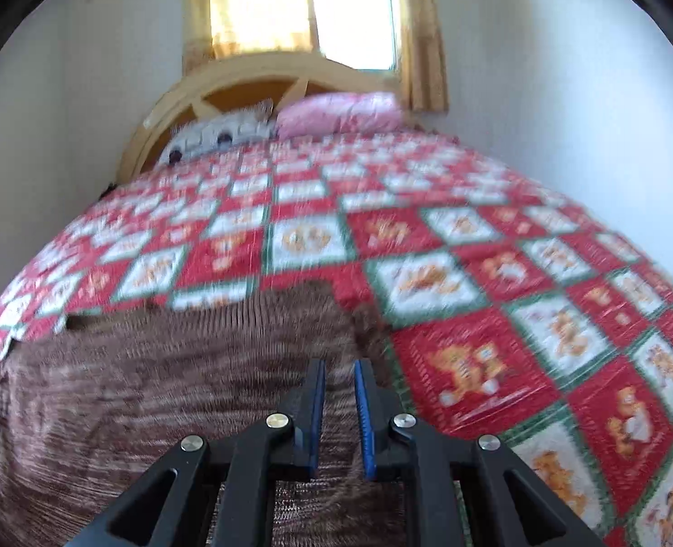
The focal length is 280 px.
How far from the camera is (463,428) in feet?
0.37

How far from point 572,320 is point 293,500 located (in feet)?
0.77

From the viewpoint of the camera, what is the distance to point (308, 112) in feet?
3.53

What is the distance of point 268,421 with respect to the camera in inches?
2.78

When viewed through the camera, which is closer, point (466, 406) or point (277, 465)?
point (277, 465)

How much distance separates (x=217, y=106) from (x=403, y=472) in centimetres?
169.7

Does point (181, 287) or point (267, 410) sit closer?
point (267, 410)

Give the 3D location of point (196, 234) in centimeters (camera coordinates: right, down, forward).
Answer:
(-18.8, -5.4, 33.9)

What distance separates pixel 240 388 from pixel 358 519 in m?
0.09

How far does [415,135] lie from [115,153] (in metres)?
1.77

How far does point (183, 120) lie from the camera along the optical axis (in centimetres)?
124.9

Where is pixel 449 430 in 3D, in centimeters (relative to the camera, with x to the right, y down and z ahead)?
(5.6, 7.5, 11.2)

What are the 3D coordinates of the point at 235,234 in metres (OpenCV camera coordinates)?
(-0.123, -0.049, 0.323)

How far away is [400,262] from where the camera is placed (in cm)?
25.1

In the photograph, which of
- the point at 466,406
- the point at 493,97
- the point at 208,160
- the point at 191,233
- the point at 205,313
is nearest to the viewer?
the point at 466,406

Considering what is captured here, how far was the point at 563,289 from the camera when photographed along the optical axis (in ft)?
0.67

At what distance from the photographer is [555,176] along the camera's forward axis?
115.2 cm

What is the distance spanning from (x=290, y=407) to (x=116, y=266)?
0.35 metres

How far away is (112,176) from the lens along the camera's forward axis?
4.275ft

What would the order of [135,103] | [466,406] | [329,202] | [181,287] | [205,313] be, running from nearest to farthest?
[466,406] < [205,313] < [181,287] < [329,202] < [135,103]

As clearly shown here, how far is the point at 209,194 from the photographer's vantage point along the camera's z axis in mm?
512

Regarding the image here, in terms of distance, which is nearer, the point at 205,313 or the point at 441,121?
the point at 205,313

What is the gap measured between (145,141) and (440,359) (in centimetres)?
184.9
